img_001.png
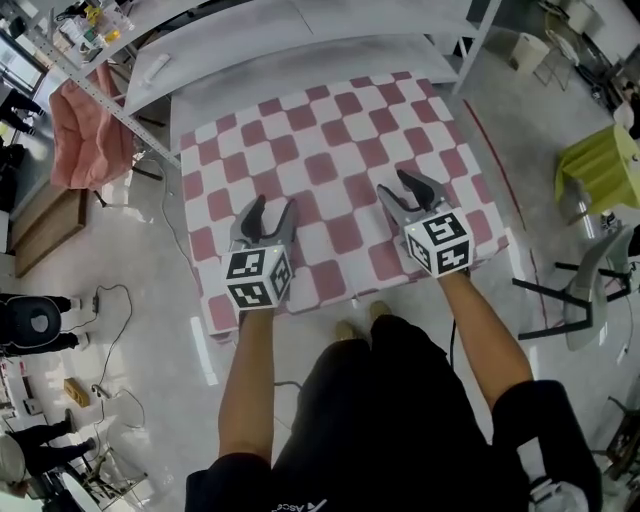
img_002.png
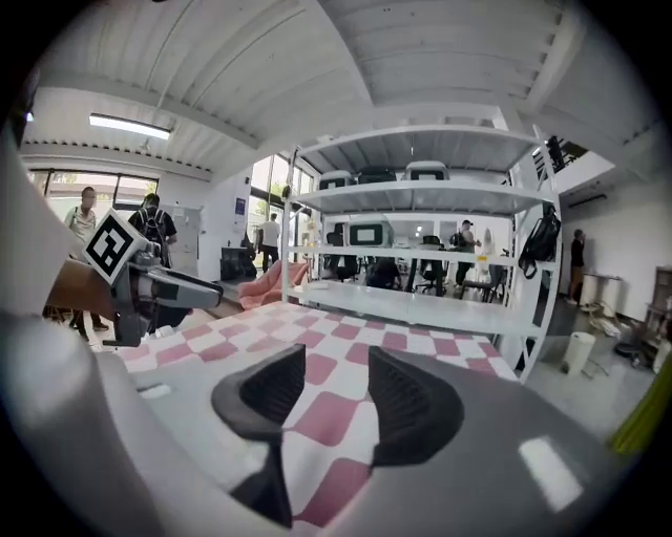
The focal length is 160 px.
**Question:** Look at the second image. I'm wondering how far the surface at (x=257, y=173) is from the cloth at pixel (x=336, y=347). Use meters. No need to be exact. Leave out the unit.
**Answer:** 5.6

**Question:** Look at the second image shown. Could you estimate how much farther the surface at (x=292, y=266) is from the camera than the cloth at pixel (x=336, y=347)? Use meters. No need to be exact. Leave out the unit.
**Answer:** 1.7

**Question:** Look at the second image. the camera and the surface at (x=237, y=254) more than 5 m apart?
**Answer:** no

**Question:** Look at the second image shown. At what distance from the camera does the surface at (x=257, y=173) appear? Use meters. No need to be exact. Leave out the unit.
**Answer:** 4.3

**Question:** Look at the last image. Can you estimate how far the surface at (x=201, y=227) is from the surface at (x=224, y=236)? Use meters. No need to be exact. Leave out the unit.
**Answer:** 0.7

